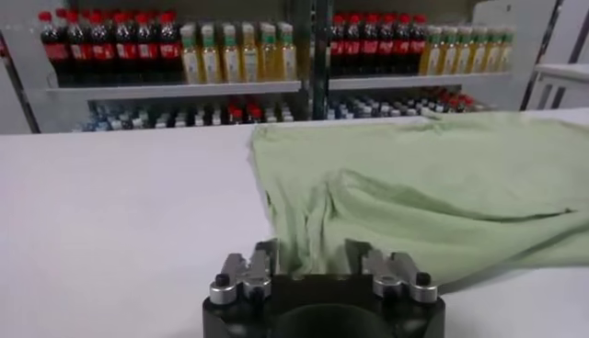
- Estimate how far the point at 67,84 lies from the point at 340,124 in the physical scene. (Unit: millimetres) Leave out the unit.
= 1050
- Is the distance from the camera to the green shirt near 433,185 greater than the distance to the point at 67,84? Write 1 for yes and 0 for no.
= 0
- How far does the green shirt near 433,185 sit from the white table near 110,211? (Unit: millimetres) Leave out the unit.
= 346
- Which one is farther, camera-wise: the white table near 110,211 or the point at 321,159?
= point at 321,159
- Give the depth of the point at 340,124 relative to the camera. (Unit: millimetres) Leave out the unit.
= 505
